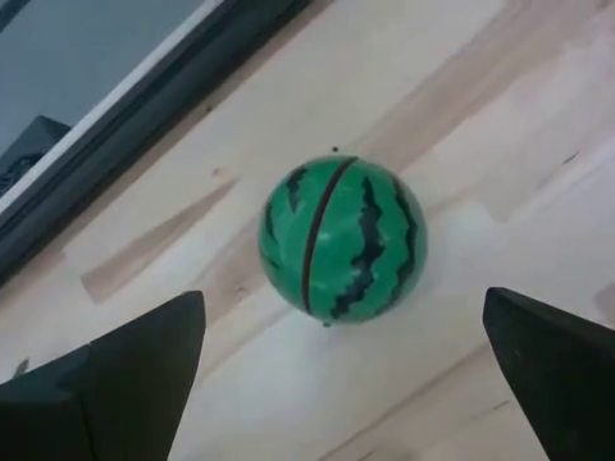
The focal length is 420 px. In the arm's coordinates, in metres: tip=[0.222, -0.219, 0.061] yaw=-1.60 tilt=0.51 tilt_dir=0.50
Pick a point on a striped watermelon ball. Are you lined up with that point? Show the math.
Striped watermelon ball: at (342, 240)
Spot straight below the gripper: (359, 296)
Gap right in the picture ~ -0.005 m
Gap up in the picture ~ 0.018 m
Picture right, in the arm's axes = (cos(yaw), sin(yaw)) = (cos(-1.60), sin(-1.60)) = (-0.029, -1.000)
Picture up, in the arm's axes = (-sin(yaw), cos(yaw)) = (1.000, -0.029)
Move = gap right * picture right + gap up * picture up = -0.005 * (-0.029, -1.000) + 0.018 * (1.000, -0.029) = (0.018, 0.004) m
Goal = tip + move = (0.222, -0.219) + (0.018, 0.004) = (0.240, -0.215) m
Distance to move = sqrt(0.018**2 + 0.004**2) = 0.018 m
Lined up (within 0.02 m)? 0.018 < 0.02, so yes
